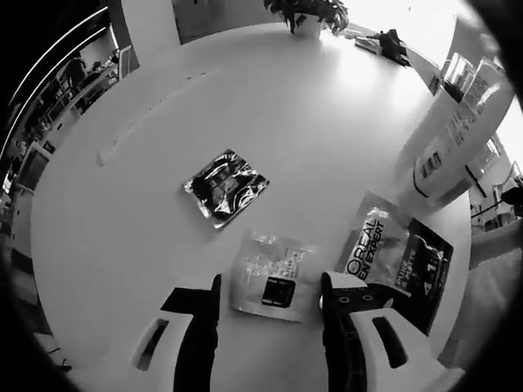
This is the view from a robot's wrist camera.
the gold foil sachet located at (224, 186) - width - 2.5 inches.
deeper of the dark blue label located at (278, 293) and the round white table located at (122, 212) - The round white table.
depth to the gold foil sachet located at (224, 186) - 6.2 inches.
